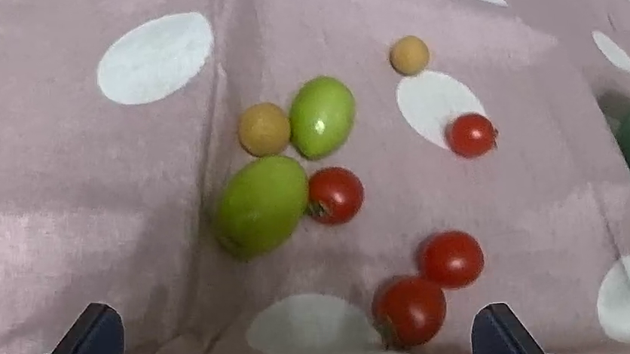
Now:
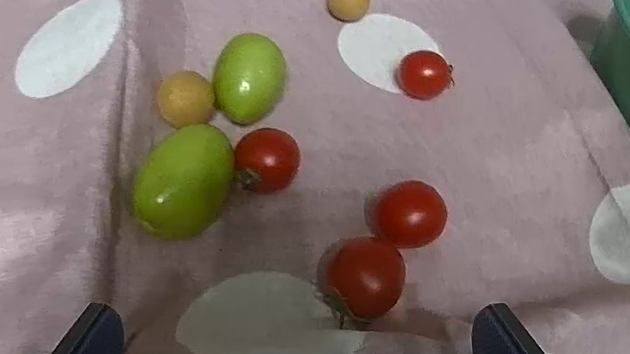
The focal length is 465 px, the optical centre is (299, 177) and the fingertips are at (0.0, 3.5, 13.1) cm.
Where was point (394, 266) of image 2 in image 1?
[437, 302]
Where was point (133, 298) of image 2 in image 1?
[208, 305]
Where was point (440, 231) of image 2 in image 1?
[476, 277]
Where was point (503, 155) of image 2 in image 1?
[531, 215]
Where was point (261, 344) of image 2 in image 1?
out of view
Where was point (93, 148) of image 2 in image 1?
[185, 163]
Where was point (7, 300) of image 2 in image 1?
[82, 292]
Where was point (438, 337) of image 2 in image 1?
out of view
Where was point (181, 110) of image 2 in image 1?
[260, 139]
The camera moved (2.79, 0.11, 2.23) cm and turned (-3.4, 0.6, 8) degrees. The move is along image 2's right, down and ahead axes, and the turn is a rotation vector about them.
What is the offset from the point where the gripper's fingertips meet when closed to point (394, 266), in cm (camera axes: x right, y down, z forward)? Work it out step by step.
In image 1: (437, 302)
Lens distortion: too large to triangulate
Estimated depth ≈ 16.7 cm
Right of the camera = (x - centre x) * depth / focal length = (394 - 299) * 16.7 / 465 = 3.4 cm
Down from the camera = (y - centre y) * depth / focal length = (266 - 177) * 16.7 / 465 = 3.2 cm
Offset = (right, down, depth) - fingertips = (3.4, 3.2, 16.7) - (0.0, 3.5, 13.1) = (3.4, -0.3, 3.6) cm
Between the fingers? no
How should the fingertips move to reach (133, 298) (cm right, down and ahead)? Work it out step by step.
In image 1: (208, 305)
Lens distortion: too large to triangulate
Estimated depth ≈ 15.5 cm
Right of the camera ≈ -5.9 cm
Down from the camera ≈ 4.4 cm
Offset = (right, down, depth) - fingertips = (-5.9, 4.4, 15.5) - (0.0, 3.5, 13.1) = (-5.9, 0.9, 2.4) cm
Between the fingers? no
